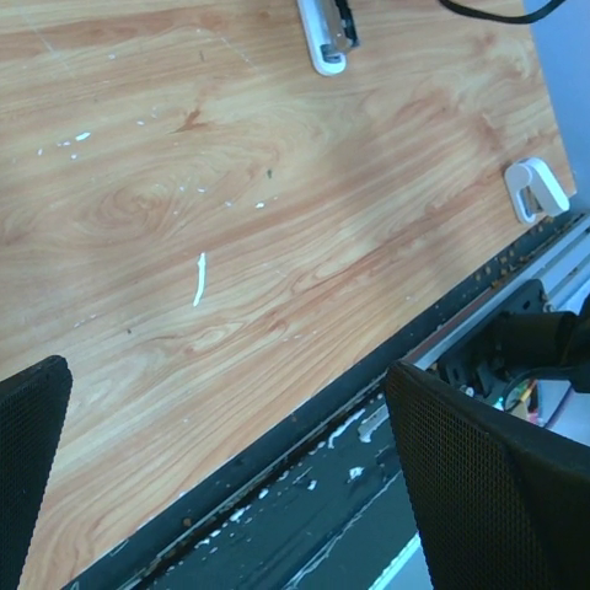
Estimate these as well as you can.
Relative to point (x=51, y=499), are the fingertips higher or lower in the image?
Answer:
higher
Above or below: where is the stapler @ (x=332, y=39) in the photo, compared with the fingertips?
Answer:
above
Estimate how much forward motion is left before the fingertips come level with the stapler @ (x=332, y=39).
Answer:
roughly 0.320 m
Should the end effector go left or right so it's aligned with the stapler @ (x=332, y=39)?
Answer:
right
